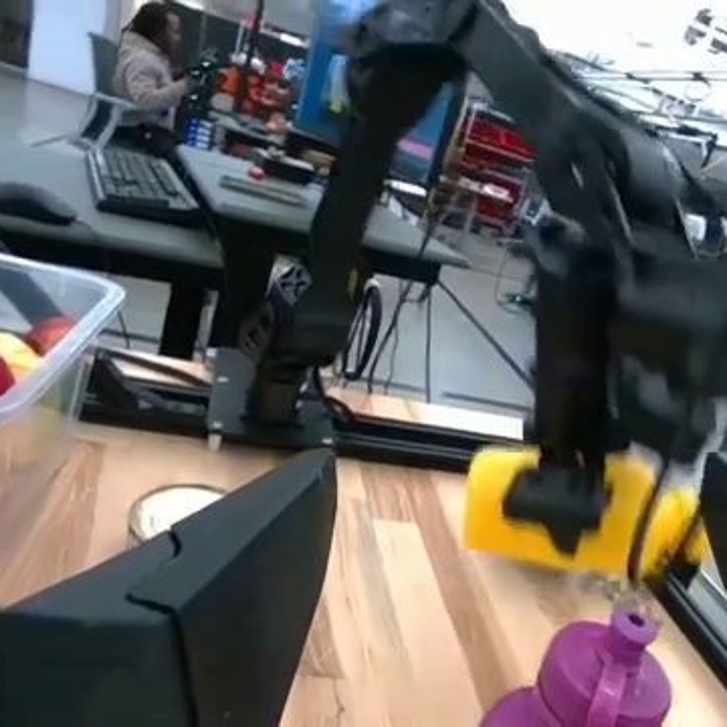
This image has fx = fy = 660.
Centering the claw on the purple bottle means moving it 2 inches to the right and 5 inches down.
To be level with the purple bottle, the gripper must still advance 3 inches.
